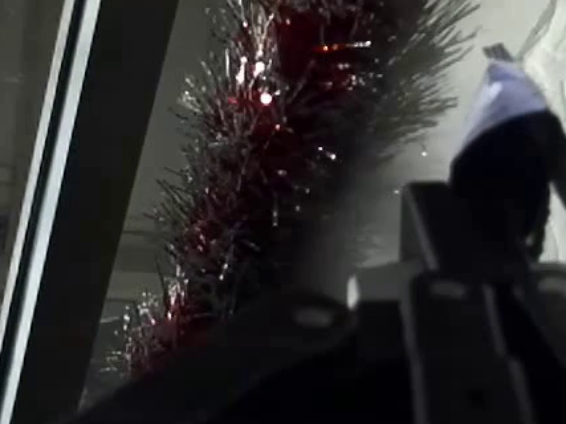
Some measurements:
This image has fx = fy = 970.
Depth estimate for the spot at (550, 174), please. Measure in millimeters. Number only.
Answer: 163
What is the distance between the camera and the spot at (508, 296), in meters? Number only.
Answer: 0.129
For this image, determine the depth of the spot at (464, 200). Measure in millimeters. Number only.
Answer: 159
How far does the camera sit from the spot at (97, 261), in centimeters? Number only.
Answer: 63.7
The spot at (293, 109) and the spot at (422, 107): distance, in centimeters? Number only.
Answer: 5.8
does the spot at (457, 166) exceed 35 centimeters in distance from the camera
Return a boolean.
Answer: False
